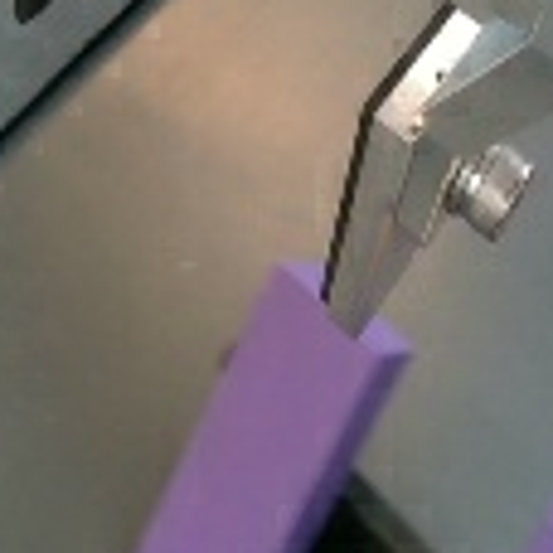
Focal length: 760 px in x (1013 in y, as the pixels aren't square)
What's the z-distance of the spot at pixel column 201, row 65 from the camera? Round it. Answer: approx. 34cm
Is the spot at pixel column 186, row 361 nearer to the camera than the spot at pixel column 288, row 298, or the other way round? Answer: the spot at pixel column 288, row 298
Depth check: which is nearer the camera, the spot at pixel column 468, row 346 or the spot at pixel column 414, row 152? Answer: the spot at pixel column 414, row 152
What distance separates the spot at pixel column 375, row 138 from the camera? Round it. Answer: approx. 12cm
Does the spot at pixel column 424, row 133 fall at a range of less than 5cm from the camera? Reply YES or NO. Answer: NO
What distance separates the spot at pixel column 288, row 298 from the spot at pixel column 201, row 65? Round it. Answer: approx. 18cm
